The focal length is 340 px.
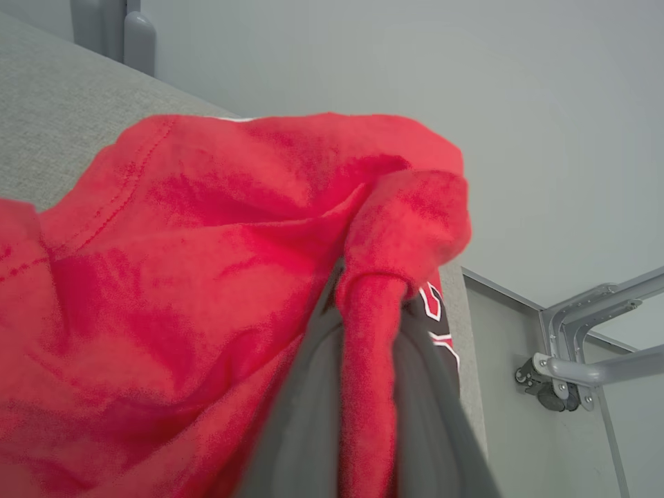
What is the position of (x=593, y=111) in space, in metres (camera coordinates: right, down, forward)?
(0.382, -0.203, 0.447)

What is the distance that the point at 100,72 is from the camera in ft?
0.74

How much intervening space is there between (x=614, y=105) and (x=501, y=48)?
194 mm

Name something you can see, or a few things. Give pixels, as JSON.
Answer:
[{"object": "garment", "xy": [172, 277]}]

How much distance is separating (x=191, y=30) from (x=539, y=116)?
514mm

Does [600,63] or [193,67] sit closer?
[600,63]

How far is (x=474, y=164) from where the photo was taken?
55.9 cm

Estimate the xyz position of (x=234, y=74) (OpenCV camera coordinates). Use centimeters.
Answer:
(-14.5, -26.3, 52.0)

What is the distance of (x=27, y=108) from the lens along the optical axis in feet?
0.62

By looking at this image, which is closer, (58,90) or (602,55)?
(58,90)

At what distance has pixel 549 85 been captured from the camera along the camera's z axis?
433mm

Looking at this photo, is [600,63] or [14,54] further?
[600,63]

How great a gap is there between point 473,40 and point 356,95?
17.7cm

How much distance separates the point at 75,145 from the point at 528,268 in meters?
0.84

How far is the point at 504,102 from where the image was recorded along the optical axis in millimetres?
465

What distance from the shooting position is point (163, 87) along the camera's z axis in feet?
0.81

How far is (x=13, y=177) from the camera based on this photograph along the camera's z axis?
0.542ft

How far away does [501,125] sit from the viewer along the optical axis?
0.49 m
